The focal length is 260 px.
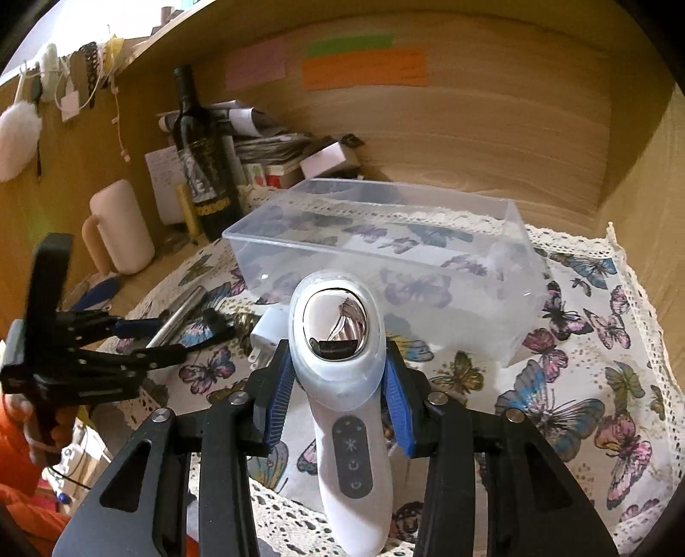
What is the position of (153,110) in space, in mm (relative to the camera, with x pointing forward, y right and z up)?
(324, -346, 327)

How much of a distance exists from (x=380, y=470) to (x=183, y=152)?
1.344 feet

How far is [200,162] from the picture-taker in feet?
1.008

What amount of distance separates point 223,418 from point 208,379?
5.76 inches

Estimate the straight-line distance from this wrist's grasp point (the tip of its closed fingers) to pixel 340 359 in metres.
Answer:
0.030

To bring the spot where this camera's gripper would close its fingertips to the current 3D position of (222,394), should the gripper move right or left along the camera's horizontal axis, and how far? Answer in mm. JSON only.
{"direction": "left", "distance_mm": 88}

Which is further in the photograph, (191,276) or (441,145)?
(441,145)

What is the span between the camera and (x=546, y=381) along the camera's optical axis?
0.482 feet

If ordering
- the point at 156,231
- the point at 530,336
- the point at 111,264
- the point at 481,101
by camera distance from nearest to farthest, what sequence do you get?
the point at 530,336 < the point at 481,101 < the point at 111,264 < the point at 156,231

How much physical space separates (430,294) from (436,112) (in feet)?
1.041

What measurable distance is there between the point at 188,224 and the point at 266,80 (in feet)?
1.003

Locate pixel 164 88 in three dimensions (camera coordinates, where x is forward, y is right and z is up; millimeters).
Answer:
(325, -338, 383)

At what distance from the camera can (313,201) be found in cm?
34.9

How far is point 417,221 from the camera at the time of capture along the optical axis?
35.3 centimetres

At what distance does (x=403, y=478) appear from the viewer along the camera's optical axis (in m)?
0.119

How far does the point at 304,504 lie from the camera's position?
0.363 ft

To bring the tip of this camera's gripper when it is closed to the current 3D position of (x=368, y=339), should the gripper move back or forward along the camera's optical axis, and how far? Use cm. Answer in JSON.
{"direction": "back", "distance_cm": 2.5}

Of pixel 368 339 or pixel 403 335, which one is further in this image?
pixel 403 335

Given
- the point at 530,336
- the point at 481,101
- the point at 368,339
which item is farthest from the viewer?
the point at 481,101

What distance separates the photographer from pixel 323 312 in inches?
4.33

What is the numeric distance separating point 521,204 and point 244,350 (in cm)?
44.2

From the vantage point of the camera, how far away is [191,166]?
0.308 metres

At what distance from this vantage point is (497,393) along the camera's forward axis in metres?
0.152

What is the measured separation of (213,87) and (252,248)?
1.553 ft

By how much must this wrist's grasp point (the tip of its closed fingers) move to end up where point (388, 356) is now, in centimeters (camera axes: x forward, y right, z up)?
(-2.3, 2.0, 0.6)

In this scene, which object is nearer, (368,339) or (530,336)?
(368,339)

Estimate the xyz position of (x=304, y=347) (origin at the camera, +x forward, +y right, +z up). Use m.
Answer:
(0.102, -0.013, -0.026)
